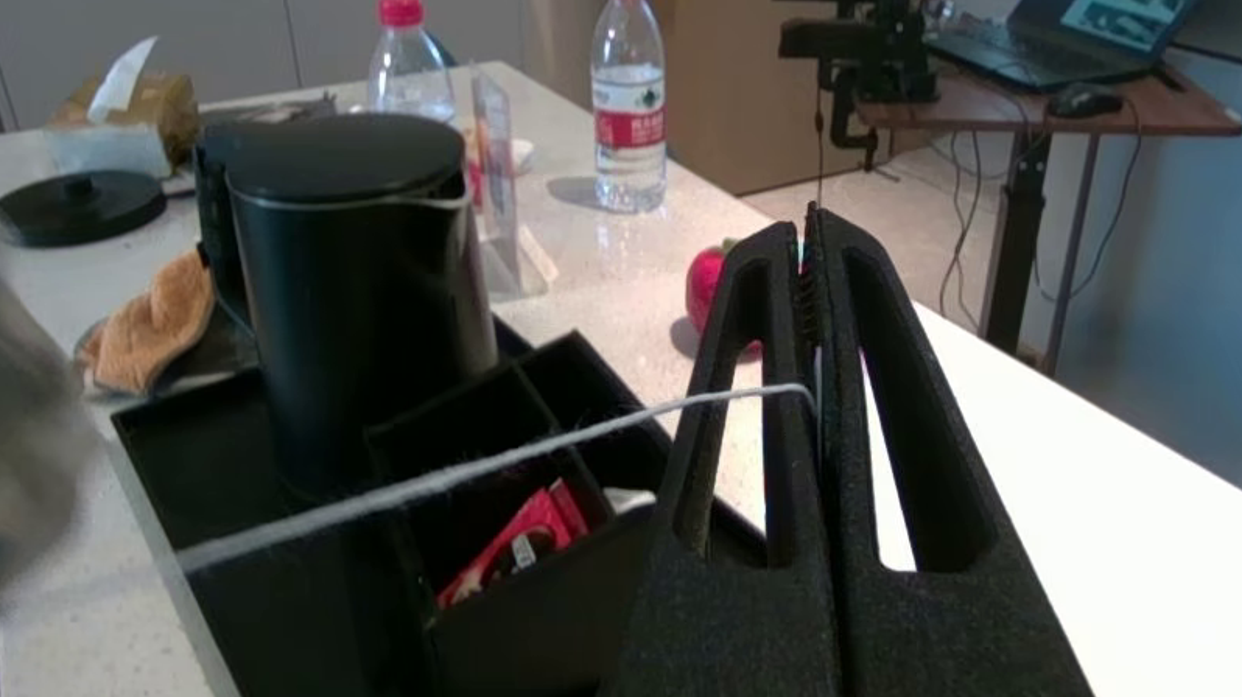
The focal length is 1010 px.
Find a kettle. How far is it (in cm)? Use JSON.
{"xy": [350, 287], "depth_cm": 50.2}
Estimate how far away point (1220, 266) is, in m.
1.62
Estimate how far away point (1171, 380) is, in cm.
176.1
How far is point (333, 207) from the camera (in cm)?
48.0
